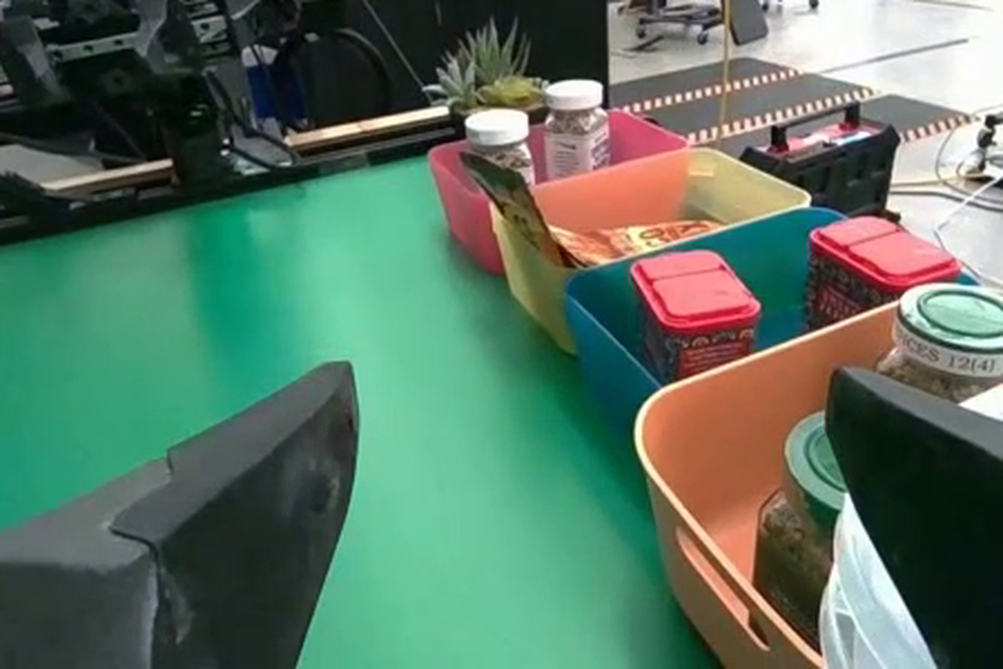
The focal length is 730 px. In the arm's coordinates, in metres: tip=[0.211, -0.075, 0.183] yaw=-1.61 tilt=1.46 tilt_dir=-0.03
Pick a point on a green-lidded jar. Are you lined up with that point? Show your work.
Green-lidded jar: at (963, 331)
Spot straight below the gripper: below the image
Error right in the image ≈ 0.132 m
Error up in the image ≈ 0.123 m
Image right, in the arm's axes = (cos(yaw), sin(yaw)) = (cos(-1.61), sin(-1.61)) = (-0.039, -0.999)
Image up, in the arm's axes = (-sin(yaw), cos(yaw)) = (0.999, -0.039)
Move = error right × image right + error up × image up = 0.132 × (-0.039, -0.999) + 0.123 × (0.999, -0.039) = (0.118, -0.137) m
New position = tip + move = (0.211, -0.075) + (0.118, -0.137) = (0.329, -0.212) m
Length of the move = √(0.118² + (-0.137)²) = 0.181 m
Lined up (within 0.02 m)? 0.181 ≥ 0.02, so no
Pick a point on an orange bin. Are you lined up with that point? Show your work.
Orange bin: at (716, 422)
Spot straight below the gripper: below the image
Error right in the image ≈ 0.053 m
Error up in the image ≈ 0.144 m
Image right, in the arm's axes = (cos(yaw), sin(yaw)) = (cos(-1.61), sin(-1.61)) = (-0.039, -0.999)
Image up, in the arm's axes = (-sin(yaw), cos(yaw)) = (0.999, -0.039)
Move = error right × image right + error up × image up = 0.053 × (-0.039, -0.999) + 0.144 × (0.999, -0.039) = (0.142, -0.059) m
New position = tip + move = (0.211, -0.075) + (0.142, -0.059) = (0.353, -0.134) m
Length of the move = √(0.142² + (-0.059)²) = 0.154 m
Lined up (within 0.02 m)? 0.154 ≥ 0.02, so no
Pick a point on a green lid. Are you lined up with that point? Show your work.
Green lid: at (812, 460)
Spot straight below the gripper: below the image
Error right in the image ≈ 0.063 m
Error up in the image ≈ 0.072 m
Image right, in the arm's axes = (cos(yaw), sin(yaw)) = (cos(-1.61), sin(-1.61)) = (-0.039, -0.999)
Image up, in the arm's axes = (-sin(yaw), cos(yaw)) = (0.999, -0.039)
Move = error right × image right + error up × image up = 0.063 × (-0.039, -0.999) + 0.072 × (0.999, -0.039) = (0.069, -0.066) m
New position = tip + move = (0.211, -0.075) + (0.069, -0.066) = (0.280, -0.141) m
Length of the move = √(0.069² + (-0.066)²) = 0.095 m
Lined up (within 0.02 m)? 0.095 ≥ 0.02, so no
